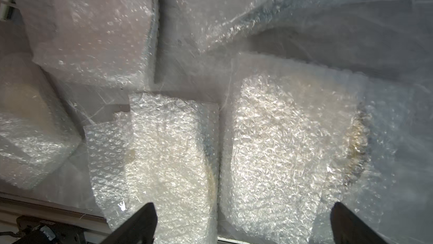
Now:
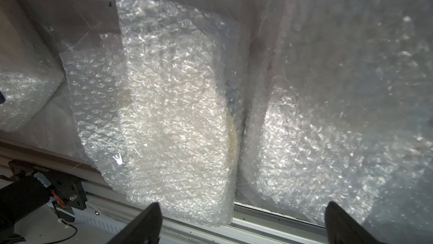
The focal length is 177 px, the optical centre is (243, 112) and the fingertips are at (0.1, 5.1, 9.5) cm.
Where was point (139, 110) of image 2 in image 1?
[140, 165]
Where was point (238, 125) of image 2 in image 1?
[214, 171]
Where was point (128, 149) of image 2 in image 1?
[131, 197]
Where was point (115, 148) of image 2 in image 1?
[120, 196]
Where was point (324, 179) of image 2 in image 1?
[277, 208]
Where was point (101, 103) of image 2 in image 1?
[111, 161]
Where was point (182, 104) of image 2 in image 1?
[172, 159]
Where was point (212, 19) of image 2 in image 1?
[190, 104]
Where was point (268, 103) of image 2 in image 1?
[232, 155]
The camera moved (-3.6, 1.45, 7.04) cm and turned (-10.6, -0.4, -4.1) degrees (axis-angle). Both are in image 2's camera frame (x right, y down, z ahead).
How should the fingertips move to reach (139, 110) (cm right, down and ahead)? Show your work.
In image 1: (140, 165)
Lens distortion: small, but non-square pixels can throw off triangulation
Depth ≈ 17.7 cm
Right of the camera = (x - centre x) × depth / focal length = (139 - 243) × 17.7 / 177 = -10.4 cm
Down from the camera = (y - centre y) × depth / focal length = (110 - 112) × 17.7 / 177 = -0.2 cm
Offset = (right, down, depth) - fingertips = (-10.4, -0.2, 17.7) - (0.1, 5.1, 9.5) = (-10.5, -5.3, 8.2) cm
Between the fingers? no
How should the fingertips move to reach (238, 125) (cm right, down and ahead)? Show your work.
In image 1: (214, 171)
Lens distortion: small
With the camera's turn undone = (214, 171) rotated by (10.6, 0.4, 4.1) degrees = (214, 134)
Parallax in x = 214 - 238 = -24 px
Pixels from centre = 214 - 243 = -29 px
Depth = (focal length × move right - pixels from centre × move ahead) / parallax = (177 × (-3.6) - (-29) × 7.04) / (-24) = (-637.2 - (-204.16)) / (-24) = -433.04 / (-24) = 18.0 cm
Right of the camera = (x - centre x) × depth / focal length = (238 - 243) × 18.0 / 177 = -0.5 cm
Down from the camera = (y - centre y) × depth / focal length = (125 - 112) × 18.0 / 177 = 1.3 cm
Offset = (right, down, depth) - fingertips = (-0.5, 1.3, 18.0) - (0.1, 5.1, 9.5) = (-0.6, -3.8, 8.5) cm
Between the fingers? no
